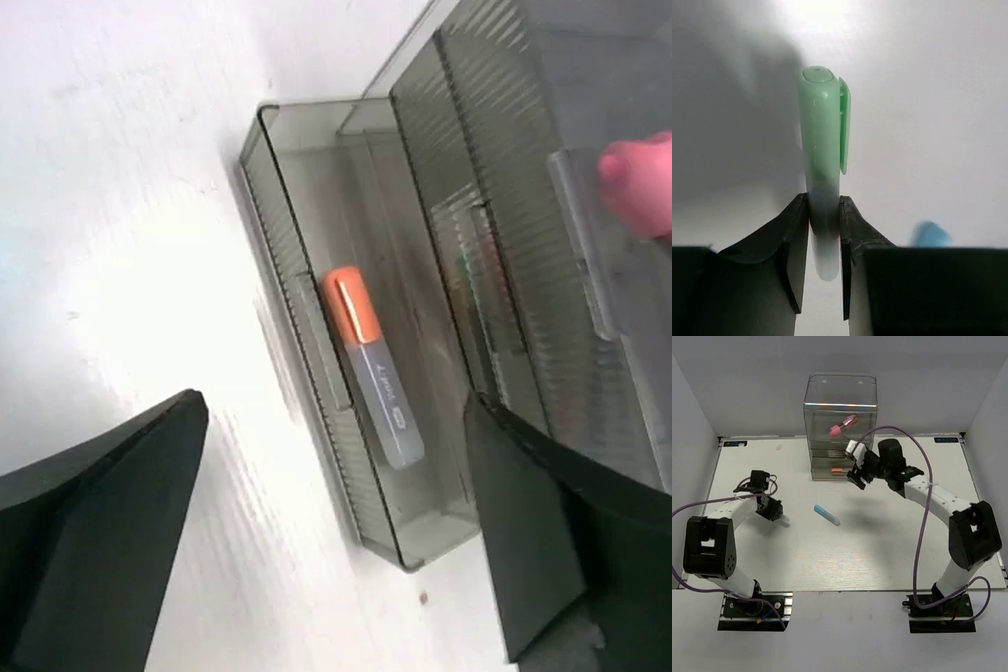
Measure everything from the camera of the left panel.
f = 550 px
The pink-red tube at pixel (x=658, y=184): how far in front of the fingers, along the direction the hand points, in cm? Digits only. 12.4
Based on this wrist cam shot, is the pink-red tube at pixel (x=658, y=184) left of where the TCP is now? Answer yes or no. No
